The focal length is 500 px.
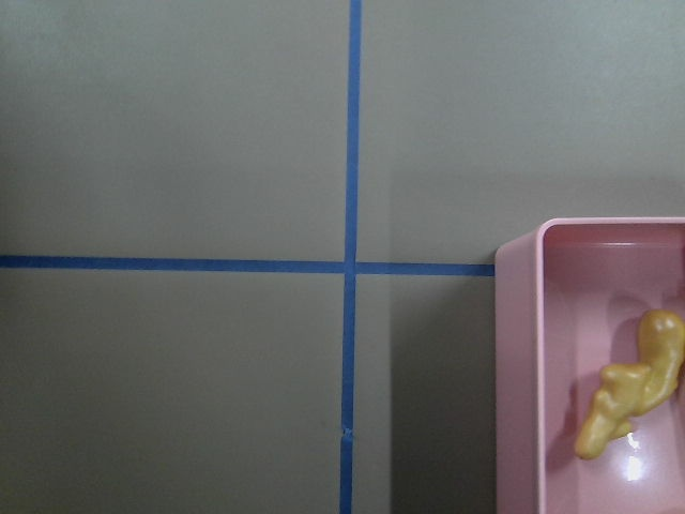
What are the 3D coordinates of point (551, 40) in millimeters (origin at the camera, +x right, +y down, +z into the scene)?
(181, -190, 430)

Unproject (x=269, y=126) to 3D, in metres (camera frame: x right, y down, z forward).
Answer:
(-0.061, -0.111, 0.415)

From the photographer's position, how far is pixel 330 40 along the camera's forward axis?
0.42 m

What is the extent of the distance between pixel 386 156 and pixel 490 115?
96 mm

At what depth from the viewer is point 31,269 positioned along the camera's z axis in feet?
1.31

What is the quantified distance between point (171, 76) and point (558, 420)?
42.8cm

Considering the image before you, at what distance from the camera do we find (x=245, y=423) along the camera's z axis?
403 millimetres

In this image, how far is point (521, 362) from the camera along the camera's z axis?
348 millimetres

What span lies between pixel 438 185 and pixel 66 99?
315 mm

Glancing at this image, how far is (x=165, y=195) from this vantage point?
40.8 centimetres

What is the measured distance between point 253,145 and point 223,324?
15.0 centimetres

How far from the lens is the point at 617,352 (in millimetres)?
417

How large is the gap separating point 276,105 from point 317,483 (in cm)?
31.2

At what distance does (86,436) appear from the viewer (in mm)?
396

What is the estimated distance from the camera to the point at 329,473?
40.4 centimetres

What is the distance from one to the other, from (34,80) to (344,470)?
40.7 cm

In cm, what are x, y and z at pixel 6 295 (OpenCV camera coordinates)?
(-26.9, 2.8, 39.8)

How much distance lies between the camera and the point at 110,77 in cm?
41.0
